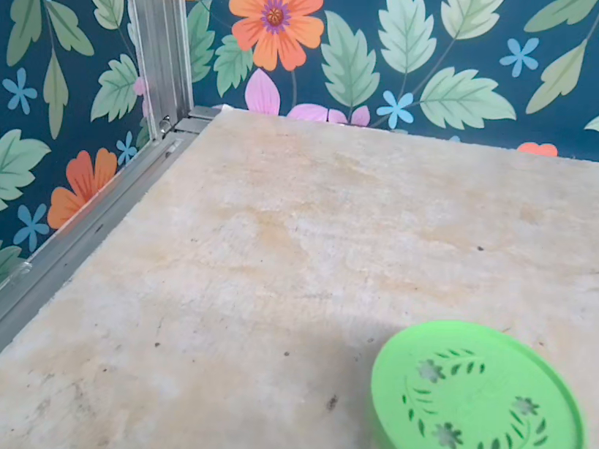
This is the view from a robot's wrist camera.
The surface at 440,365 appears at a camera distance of 18 cm.
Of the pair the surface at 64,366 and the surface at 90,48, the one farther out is the surface at 90,48.
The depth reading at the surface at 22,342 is 25 cm.
